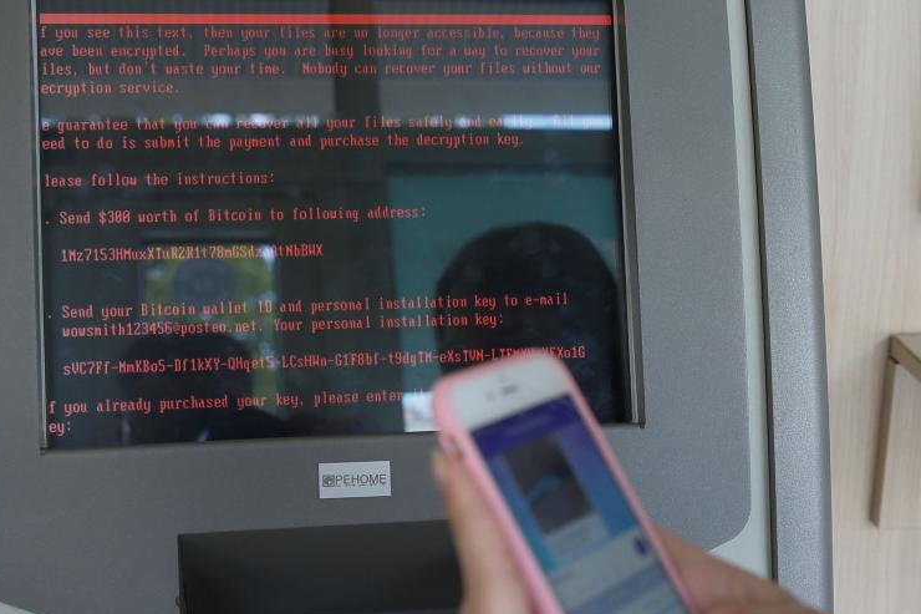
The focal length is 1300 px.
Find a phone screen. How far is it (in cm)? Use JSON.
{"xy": [581, 528], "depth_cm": 43.2}
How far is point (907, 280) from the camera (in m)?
0.795
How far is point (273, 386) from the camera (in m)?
0.602
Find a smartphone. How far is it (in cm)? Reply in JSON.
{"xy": [570, 521], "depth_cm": 43.0}
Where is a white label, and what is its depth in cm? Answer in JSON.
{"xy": [354, 480], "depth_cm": 59.5}
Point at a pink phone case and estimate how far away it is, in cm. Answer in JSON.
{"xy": [518, 542], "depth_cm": 40.7}
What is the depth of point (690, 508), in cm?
61.2
